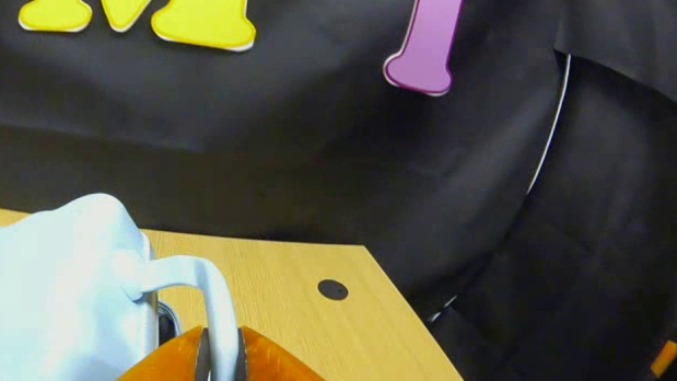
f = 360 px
### Depth to the white carry handle at x=218, y=304, please. Use a full sentence.
From where the picture was taken, the white carry handle at x=218, y=304 is about 12.9 centimetres away.

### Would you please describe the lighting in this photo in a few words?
Bright, with a dark background

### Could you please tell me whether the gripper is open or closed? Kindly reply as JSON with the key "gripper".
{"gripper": "closed"}

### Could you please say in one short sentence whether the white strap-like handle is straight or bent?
The white handle is bent into a curve.

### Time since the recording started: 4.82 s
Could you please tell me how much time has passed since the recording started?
4.82 s

